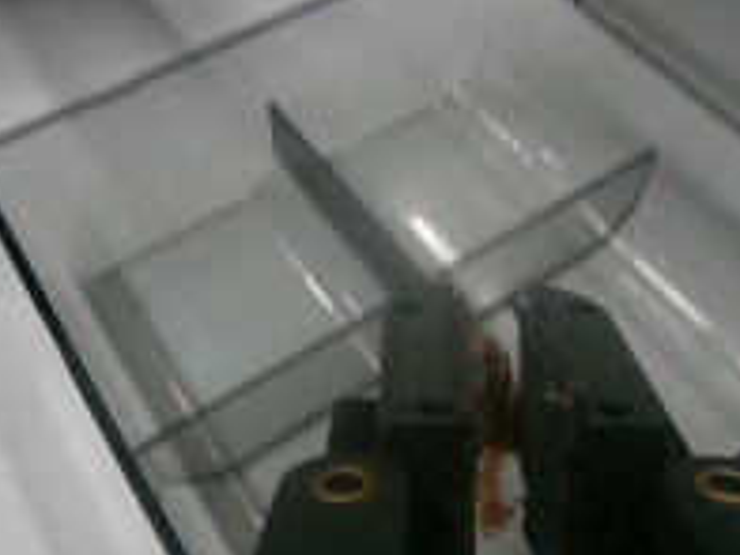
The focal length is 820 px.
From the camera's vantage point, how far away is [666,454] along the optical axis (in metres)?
0.074

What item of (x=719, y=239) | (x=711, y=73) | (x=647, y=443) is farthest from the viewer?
(x=711, y=73)

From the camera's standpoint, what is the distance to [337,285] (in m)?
0.185

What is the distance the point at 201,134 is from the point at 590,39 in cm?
10.3

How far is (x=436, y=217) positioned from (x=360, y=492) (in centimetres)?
12.8

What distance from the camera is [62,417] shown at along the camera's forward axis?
172 millimetres

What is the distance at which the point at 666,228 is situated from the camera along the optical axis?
18.7cm

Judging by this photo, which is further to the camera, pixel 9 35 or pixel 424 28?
pixel 9 35

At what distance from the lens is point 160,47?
0.238 meters

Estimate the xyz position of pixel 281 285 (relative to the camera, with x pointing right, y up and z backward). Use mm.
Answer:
(-20, -2, -186)

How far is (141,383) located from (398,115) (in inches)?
3.70

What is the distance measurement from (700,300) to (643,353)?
19 millimetres

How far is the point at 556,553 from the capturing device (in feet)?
0.259

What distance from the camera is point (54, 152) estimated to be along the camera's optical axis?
0.530ft

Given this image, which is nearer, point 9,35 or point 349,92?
point 349,92

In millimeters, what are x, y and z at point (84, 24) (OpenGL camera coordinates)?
(-82, 73, -246)

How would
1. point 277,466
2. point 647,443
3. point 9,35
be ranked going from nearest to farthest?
point 647,443 < point 277,466 < point 9,35

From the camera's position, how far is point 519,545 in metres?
0.138

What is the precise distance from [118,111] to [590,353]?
0.111m

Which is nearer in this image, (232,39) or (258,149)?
(232,39)

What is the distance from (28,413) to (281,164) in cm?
7.8

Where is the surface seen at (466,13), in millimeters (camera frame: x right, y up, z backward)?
(23, 63, -198)

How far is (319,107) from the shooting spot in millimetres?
195
